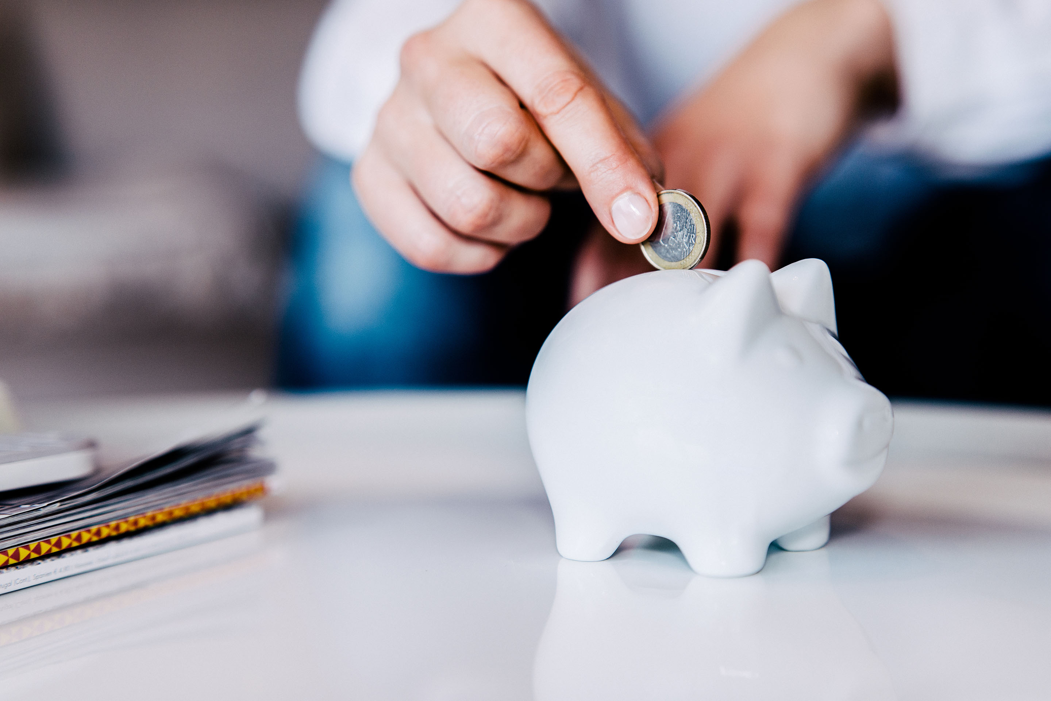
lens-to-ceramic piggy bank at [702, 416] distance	32.6 cm.
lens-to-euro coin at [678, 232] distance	37.8 cm.
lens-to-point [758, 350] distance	32.7 cm.
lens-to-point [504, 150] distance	38.7 cm.
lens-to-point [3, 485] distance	33.5 cm.
